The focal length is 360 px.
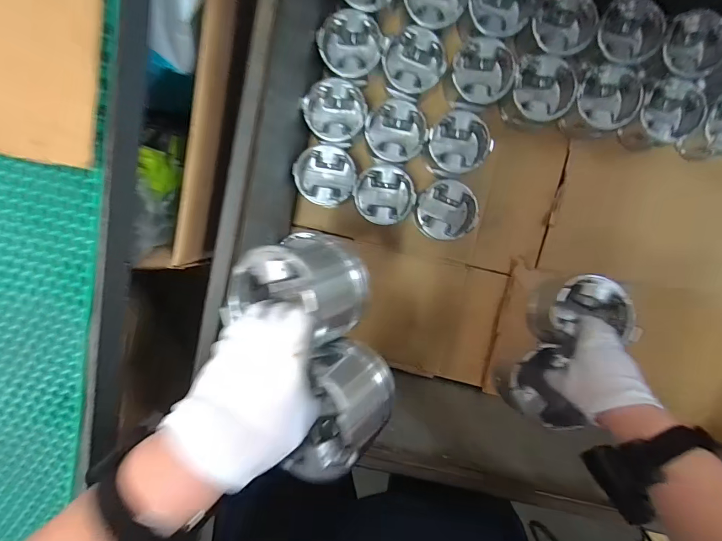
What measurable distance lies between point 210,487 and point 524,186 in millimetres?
693

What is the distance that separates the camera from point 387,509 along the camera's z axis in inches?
25.43

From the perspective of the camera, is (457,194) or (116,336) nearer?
(116,336)

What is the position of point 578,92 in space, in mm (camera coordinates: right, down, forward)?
(361, -294, 605)

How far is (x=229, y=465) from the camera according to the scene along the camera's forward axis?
0.239m

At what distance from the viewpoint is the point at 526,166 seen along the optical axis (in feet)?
2.306

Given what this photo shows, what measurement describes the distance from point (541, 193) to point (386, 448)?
0.542 meters

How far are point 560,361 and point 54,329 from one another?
1.812ft

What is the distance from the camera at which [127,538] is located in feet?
0.687

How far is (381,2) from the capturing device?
59.1 centimetres

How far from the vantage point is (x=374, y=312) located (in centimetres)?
76.8

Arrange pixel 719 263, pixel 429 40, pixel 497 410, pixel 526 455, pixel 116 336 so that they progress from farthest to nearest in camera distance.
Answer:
pixel 719 263 > pixel 497 410 > pixel 429 40 > pixel 526 455 > pixel 116 336

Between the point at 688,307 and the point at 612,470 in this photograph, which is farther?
the point at 688,307

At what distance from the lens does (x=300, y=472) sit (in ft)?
0.999

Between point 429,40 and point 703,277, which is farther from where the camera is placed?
point 703,277

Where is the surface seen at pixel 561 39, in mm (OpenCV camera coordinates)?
(331, -380, 602)

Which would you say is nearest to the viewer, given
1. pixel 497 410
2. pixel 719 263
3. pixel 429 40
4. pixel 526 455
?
pixel 526 455

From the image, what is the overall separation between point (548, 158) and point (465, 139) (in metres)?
0.178

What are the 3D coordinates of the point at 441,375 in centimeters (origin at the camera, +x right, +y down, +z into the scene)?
(16.6, 21.6, 74.7)

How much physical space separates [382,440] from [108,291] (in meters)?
0.382

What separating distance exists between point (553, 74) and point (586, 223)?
46.0 centimetres

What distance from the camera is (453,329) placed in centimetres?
74.4

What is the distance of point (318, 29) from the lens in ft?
1.926
